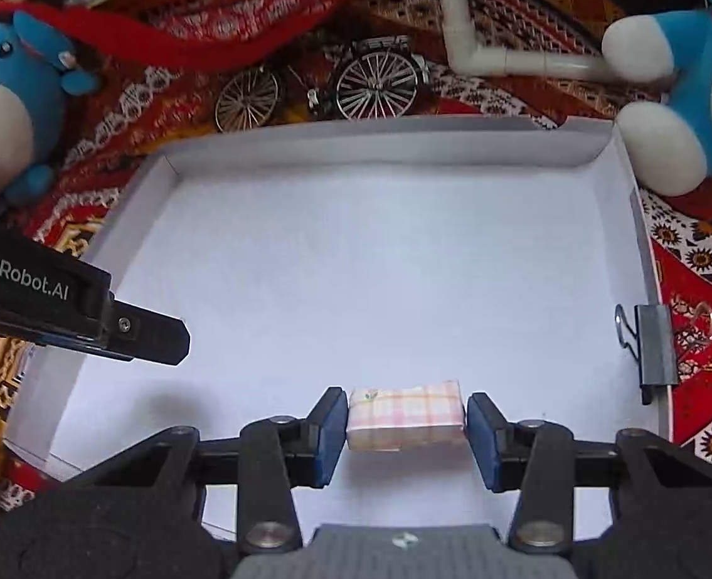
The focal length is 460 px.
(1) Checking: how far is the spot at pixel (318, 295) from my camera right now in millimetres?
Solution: 233 mm
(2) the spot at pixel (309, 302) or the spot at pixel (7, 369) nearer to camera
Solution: The spot at pixel (309, 302)
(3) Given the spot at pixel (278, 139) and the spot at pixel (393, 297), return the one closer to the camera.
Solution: The spot at pixel (393, 297)
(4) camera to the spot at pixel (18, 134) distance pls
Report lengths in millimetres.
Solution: 344 mm
